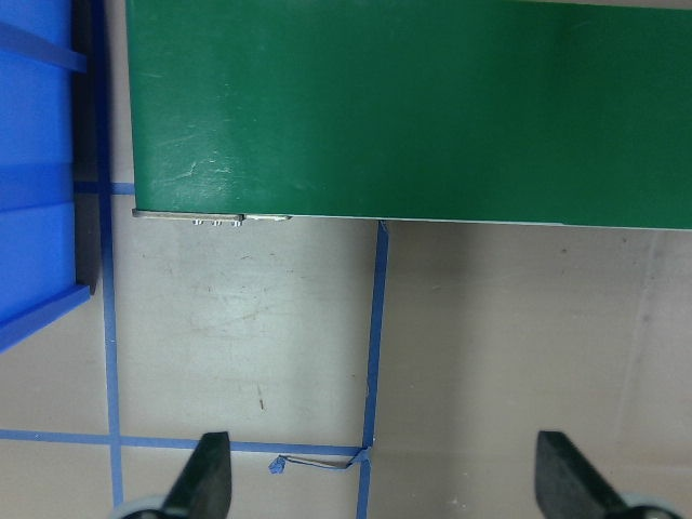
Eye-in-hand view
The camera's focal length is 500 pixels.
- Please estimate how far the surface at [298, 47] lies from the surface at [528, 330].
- 12.2 inches
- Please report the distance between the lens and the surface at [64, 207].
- 15.9 inches
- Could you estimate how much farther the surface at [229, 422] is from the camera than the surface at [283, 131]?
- 4.9 inches
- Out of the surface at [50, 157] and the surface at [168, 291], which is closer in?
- the surface at [50, 157]
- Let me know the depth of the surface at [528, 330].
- 18.0 inches
